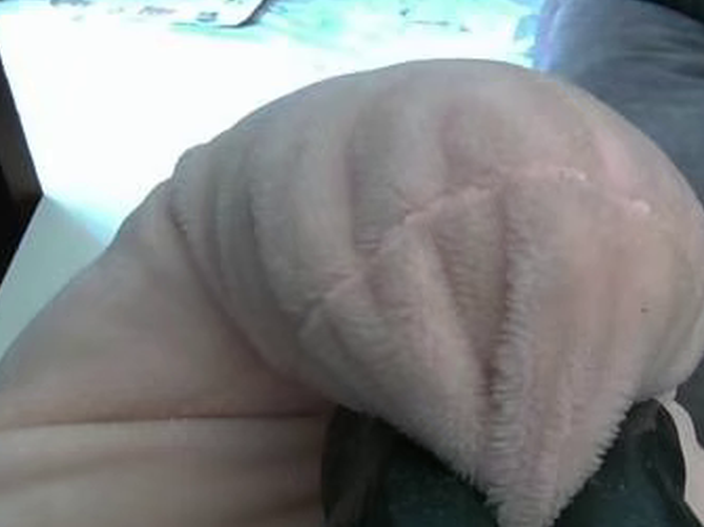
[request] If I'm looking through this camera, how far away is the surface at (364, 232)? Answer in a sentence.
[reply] The camera sees the surface at (364, 232) at a depth of 2.9 inches.
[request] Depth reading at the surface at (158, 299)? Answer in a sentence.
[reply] Measured from the camera, the surface at (158, 299) is 4.3 inches away.
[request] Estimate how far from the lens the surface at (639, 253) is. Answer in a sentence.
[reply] In this image, the depth of the surface at (639, 253) is roughly 2.8 inches.
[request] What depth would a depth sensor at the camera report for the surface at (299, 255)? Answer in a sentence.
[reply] The z-distance from the camera to the surface at (299, 255) is 3.0 inches.
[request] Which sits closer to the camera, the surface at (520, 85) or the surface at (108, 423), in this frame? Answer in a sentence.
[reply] Looking at the surface at (520, 85) and the surface at (108, 423), the camera sits closer to the surface at (520, 85).
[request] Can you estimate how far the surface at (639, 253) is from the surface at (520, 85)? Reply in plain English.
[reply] Straight-line distance, the surface at (520, 85) to the surface at (639, 253): 0.9 inches.
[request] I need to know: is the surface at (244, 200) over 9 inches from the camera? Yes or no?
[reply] No
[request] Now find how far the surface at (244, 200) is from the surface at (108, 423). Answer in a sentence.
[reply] Measured point to point, the surface at (108, 423) and the surface at (244, 200) are 1.5 inches apart.
